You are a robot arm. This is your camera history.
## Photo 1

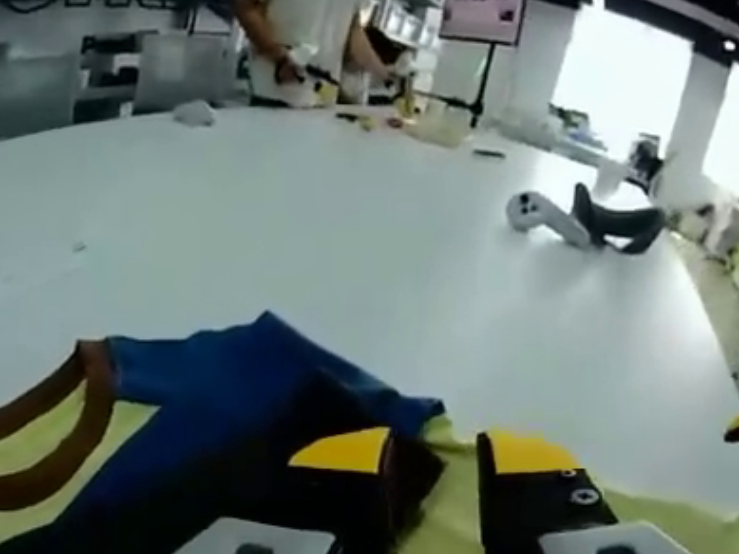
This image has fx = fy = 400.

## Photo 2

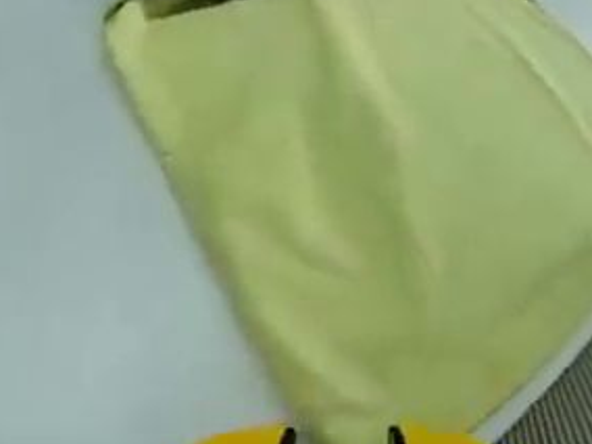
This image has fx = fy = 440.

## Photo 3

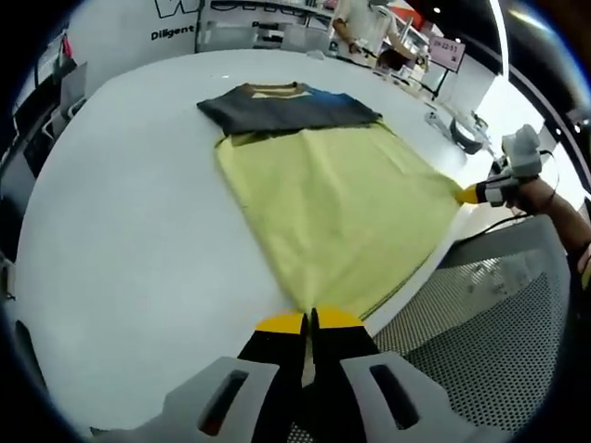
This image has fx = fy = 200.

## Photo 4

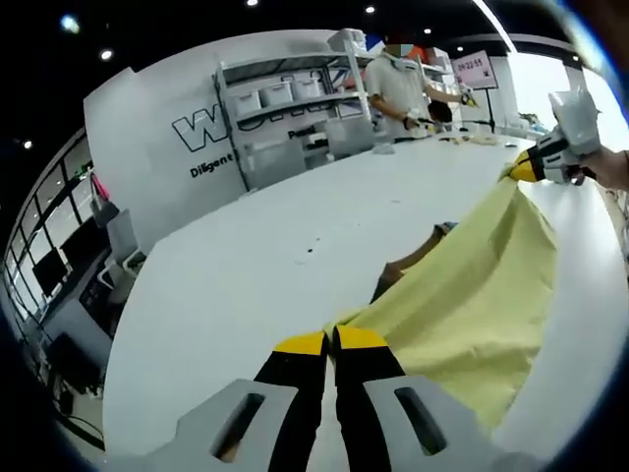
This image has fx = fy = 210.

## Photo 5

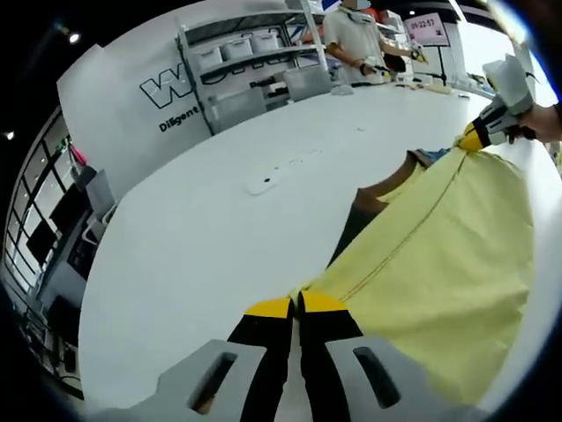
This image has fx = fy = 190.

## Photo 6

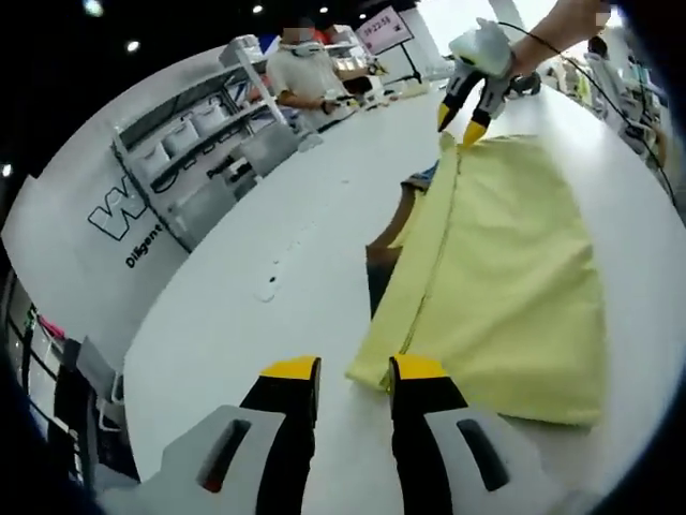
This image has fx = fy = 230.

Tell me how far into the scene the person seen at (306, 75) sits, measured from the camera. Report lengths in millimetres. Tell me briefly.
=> The camera is 1009 mm from the person seen at (306, 75).
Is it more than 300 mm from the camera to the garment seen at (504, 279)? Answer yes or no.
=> No
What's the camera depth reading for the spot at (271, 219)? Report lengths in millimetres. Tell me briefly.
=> 457 mm or so.
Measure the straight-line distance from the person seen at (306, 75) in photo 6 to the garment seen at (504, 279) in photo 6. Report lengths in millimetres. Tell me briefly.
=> Roughly 1435 mm.
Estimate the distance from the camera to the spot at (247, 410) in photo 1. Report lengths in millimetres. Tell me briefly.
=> Approximately 198 mm.
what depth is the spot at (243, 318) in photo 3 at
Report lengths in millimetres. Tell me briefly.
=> I'd estimate 127 mm.
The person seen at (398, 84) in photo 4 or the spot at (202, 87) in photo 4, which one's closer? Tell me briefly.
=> It's the person seen at (398, 84) in photo 4.
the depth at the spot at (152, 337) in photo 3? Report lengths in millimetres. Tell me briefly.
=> It's about 99 mm away.
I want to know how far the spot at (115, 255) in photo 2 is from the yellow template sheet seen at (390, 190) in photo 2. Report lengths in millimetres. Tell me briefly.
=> Just about 108 mm.
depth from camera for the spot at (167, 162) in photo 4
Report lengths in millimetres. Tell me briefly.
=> Somewhere near 1782 mm.
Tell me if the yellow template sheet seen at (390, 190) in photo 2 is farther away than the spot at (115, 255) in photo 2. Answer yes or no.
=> Yes
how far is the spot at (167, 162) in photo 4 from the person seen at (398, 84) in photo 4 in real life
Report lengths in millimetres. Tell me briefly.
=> Around 2357 mm.
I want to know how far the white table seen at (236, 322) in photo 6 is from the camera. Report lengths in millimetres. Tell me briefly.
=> Somewhere near 265 mm.
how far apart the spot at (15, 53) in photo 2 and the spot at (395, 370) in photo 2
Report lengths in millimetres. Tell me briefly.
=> The distance is about 229 mm.
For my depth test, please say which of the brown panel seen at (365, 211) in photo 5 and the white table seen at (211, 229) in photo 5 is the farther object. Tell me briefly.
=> Farther: the white table
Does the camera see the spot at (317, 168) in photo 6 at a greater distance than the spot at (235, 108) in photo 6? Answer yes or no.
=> No
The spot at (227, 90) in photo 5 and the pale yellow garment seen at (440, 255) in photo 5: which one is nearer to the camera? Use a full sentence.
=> It looks like the pale yellow garment seen at (440, 255) in photo 5 is nearer.
